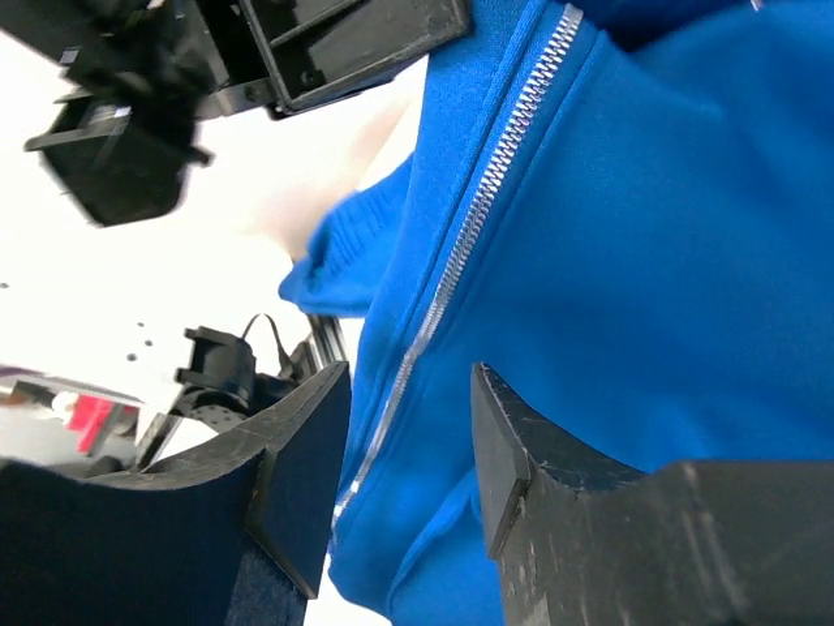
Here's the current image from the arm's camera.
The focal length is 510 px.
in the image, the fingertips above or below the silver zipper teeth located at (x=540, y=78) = below
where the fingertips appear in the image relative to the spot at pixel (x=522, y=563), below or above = above
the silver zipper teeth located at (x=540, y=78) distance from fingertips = 3.7 in
